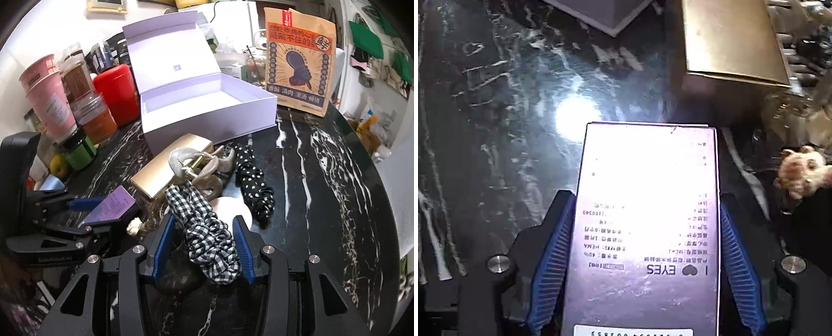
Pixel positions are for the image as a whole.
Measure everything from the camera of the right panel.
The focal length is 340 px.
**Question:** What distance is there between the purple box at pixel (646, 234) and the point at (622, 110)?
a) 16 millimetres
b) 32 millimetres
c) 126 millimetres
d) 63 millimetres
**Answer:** d)

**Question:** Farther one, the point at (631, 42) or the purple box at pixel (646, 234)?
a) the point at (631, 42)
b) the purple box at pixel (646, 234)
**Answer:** a)

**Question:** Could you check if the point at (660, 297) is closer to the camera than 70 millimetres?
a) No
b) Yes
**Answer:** a)

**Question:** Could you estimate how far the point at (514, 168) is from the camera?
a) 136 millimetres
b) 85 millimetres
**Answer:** a)

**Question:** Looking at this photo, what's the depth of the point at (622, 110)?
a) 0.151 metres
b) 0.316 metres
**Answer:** a)

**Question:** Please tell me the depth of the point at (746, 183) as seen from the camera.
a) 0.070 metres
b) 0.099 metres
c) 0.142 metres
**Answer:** c)

